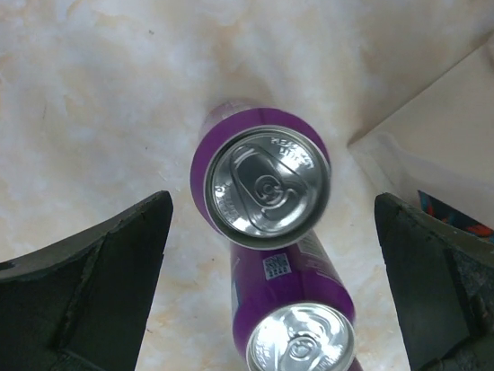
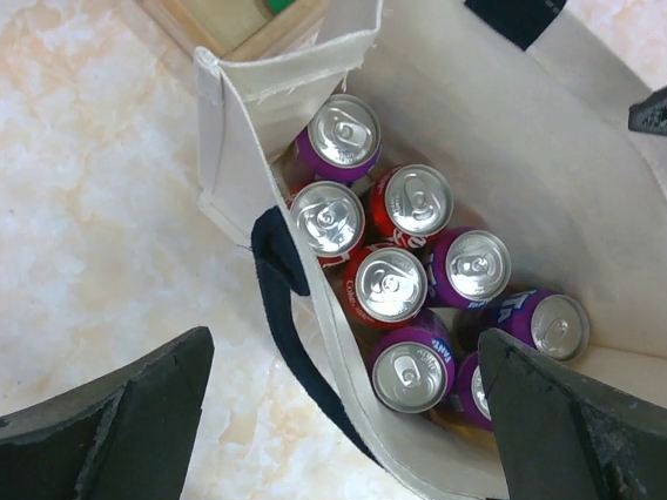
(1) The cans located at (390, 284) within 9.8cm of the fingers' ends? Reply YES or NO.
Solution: NO
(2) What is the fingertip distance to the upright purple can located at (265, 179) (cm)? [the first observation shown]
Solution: 1cm
